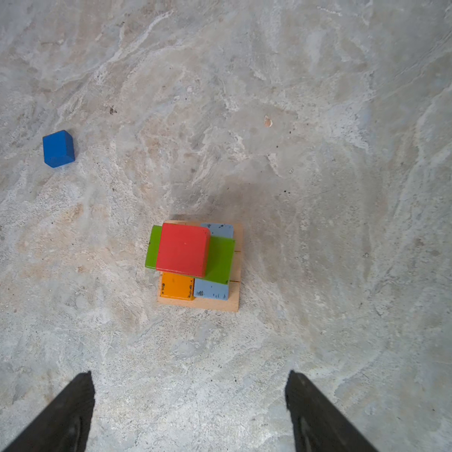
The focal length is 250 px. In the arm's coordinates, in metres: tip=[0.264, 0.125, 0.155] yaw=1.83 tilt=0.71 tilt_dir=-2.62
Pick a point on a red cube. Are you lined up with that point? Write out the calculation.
Red cube: at (184, 248)
Spot straight below the gripper: (221, 336)
Error right in the picture ~ -0.014 m
Error up in the picture ~ 0.061 m
Picture right, in the arm's axes = (cos(yaw), sin(yaw)) = (cos(1.83), sin(1.83)) = (-0.256, 0.967)
Picture up, in the arm's axes = (-sin(yaw), cos(yaw)) = (-0.967, -0.256)
Move = error right * picture right + error up * picture up = -0.014 * (-0.256, 0.967) + 0.061 * (-0.967, -0.256) = (-0.055, -0.029) m
Goal = tip + move = (0.264, 0.125) + (-0.055, -0.029) = (0.209, 0.096) m
Distance to move = sqrt((-0.055)**2 + (-0.029)**2) = 0.062 m
Lined up (within 0.02 m)? 0.062 >= 0.02, so no
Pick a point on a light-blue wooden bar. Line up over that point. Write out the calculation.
Light-blue wooden bar: at (210, 290)
Spot straight below the gripper: (221, 336)
Error right in the picture ~ -0.006 m
Error up in the picture ~ 0.038 m
Picture right, in the arm's axes = (cos(yaw), sin(yaw)) = (cos(1.83), sin(1.83)) = (-0.256, 0.967)
Picture up, in the arm's axes = (-sin(yaw), cos(yaw)) = (-0.967, -0.256)
Move = error right * picture right + error up * picture up = -0.006 * (-0.256, 0.967) + 0.038 * (-0.967, -0.256) = (-0.035, -0.016) m
Goal = tip + move = (0.264, 0.125) + (-0.035, -0.016) = (0.229, 0.109) m
Distance to move = sqrt((-0.035)**2 + (-0.016)**2) = 0.038 m
Already lined up (within 0.02 m)? 0.038 >= 0.02, so no
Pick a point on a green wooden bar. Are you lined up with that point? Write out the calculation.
Green wooden bar: at (221, 260)
Spot straight below the gripper: (221, 336)
Error right in the picture ~ 0.008 m
Error up in the picture ~ 0.055 m
Picture right, in the arm's axes = (cos(yaw), sin(yaw)) = (cos(1.83), sin(1.83)) = (-0.256, 0.967)
Picture up, in the arm's axes = (-sin(yaw), cos(yaw)) = (-0.967, -0.256)
Move = error right * picture right + error up * picture up = 0.008 * (-0.256, 0.967) + 0.055 * (-0.967, -0.256) = (-0.055, -0.006) m
Goal = tip + move = (0.264, 0.125) + (-0.055, -0.006) = (0.209, 0.119) m
Distance to move = sqrt((-0.055)**2 + (-0.006)**2) = 0.055 m
Lined up (within 0.02 m)? 0.055 >= 0.02, so no
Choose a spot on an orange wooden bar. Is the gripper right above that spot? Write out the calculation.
Orange wooden bar: at (177, 286)
Spot straight below the gripper: (221, 336)
Error right in the picture ~ -0.033 m
Error up in the picture ~ 0.042 m
Picture right, in the arm's axes = (cos(yaw), sin(yaw)) = (cos(1.83), sin(1.83)) = (-0.256, 0.967)
Picture up, in the arm's axes = (-sin(yaw), cos(yaw)) = (-0.967, -0.256)
Move = error right * picture right + error up * picture up = -0.033 * (-0.256, 0.967) + 0.042 * (-0.967, -0.256) = (-0.032, -0.043) m
Goal = tip + move = (0.264, 0.125) + (-0.032, -0.043) = (0.232, 0.082) m
Distance to move = sqrt((-0.032)**2 + (-0.043)**2) = 0.054 m
Lined up (within 0.02 m)? 0.054 >= 0.02, so no
